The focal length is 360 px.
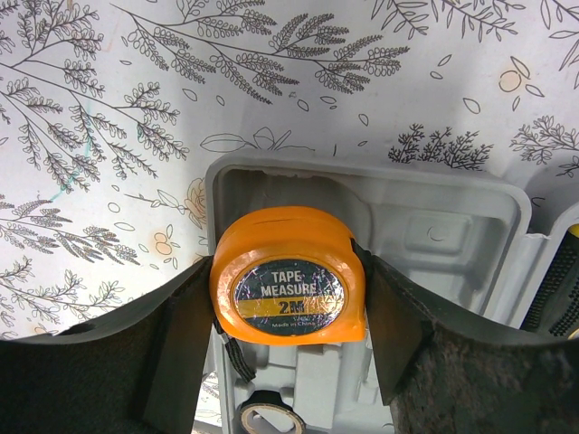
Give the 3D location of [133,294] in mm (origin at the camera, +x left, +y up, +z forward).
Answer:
(93, -43, 206)

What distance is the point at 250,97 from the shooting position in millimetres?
143

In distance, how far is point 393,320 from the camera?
4.15 inches

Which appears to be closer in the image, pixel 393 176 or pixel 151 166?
pixel 393 176

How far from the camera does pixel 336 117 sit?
0.463 ft

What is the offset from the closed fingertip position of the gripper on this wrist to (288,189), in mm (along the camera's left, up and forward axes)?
(1, 32, 5)

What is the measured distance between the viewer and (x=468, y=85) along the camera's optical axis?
128mm

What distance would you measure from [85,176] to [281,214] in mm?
110

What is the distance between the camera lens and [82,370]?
0.05m

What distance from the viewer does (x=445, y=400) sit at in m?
0.07

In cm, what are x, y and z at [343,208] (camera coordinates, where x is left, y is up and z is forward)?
(-2.2, 0.6, 15.4)

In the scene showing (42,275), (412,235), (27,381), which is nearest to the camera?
(27,381)

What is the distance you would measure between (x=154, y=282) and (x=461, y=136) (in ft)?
0.56

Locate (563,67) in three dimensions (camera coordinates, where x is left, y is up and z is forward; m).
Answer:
(-0.093, 0.053, 0.121)

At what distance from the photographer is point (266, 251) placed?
0.12 meters

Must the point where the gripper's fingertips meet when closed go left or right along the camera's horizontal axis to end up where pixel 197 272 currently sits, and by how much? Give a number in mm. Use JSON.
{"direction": "left", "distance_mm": 32}

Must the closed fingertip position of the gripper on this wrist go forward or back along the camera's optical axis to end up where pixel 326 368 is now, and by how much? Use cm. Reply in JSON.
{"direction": "forward", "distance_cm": 3.4}

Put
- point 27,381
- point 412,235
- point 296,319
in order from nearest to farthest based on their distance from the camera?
1. point 27,381
2. point 296,319
3. point 412,235

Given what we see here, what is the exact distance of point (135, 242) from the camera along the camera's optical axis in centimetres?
18.8

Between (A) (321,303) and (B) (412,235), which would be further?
(B) (412,235)

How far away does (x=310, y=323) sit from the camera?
0.13 metres

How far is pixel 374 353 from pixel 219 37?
0.435ft

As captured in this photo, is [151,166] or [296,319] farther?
[151,166]

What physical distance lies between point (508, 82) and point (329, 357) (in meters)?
0.14

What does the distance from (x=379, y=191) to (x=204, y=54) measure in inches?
3.39

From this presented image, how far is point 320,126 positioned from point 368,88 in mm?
23

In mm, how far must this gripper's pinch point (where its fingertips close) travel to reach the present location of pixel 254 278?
29
